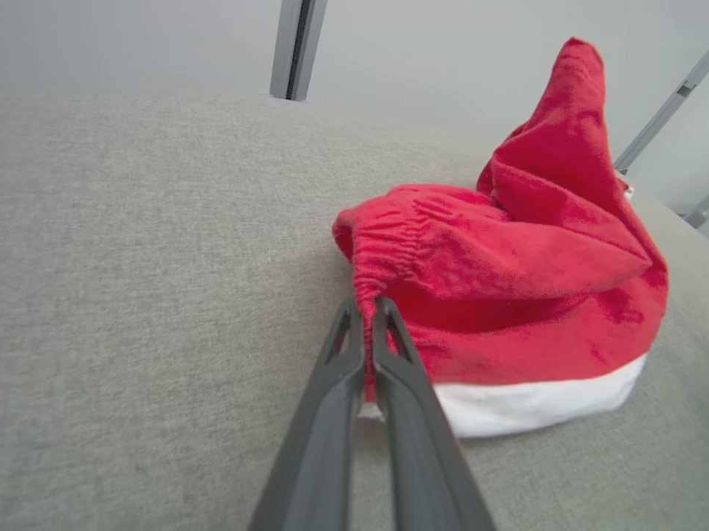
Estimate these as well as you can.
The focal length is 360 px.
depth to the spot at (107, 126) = 22.6 cm
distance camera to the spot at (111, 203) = 17.7 cm
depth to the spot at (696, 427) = 19.4 cm
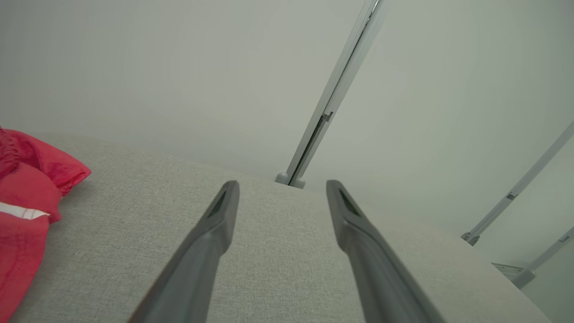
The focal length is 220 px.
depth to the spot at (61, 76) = 55.7 cm
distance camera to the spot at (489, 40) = 65.8 cm
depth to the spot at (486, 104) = 76.8 cm
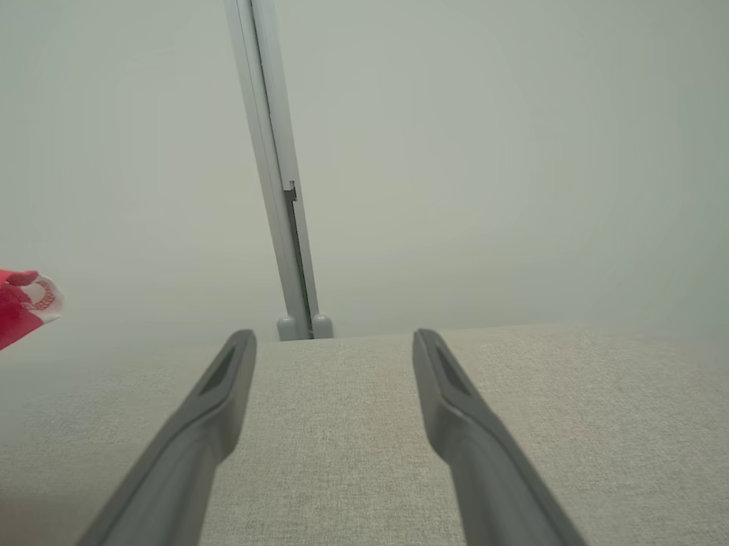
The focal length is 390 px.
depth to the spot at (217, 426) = 7.4 cm
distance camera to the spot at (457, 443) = 7.6 cm
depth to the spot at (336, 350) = 42.7 cm
